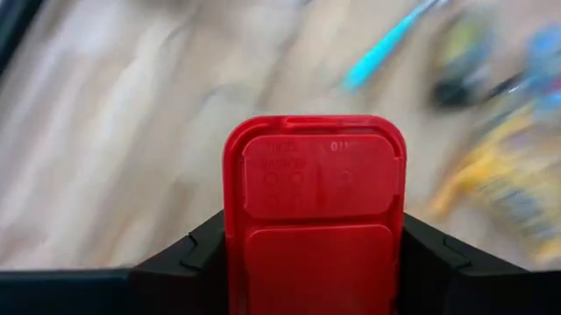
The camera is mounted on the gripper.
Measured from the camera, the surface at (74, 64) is 28.1 cm away.
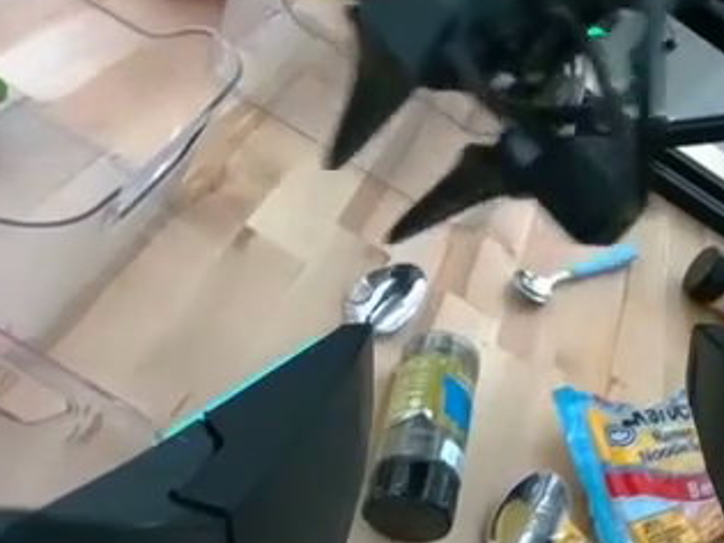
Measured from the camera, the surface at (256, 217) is 47.2 cm away.
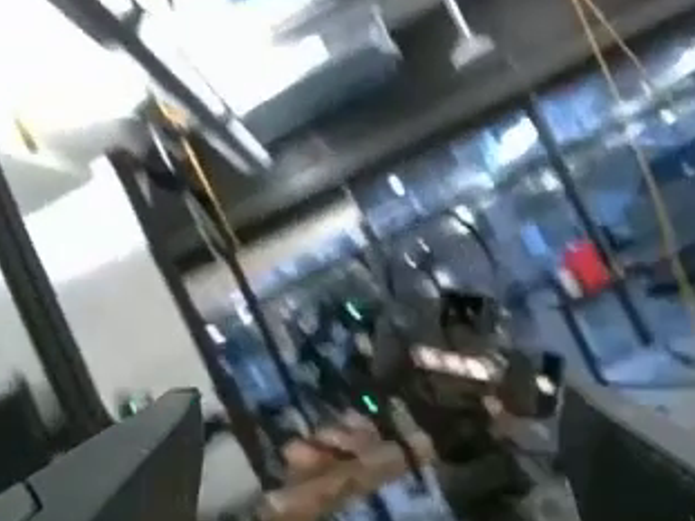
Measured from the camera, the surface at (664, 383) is 442.2 cm away.
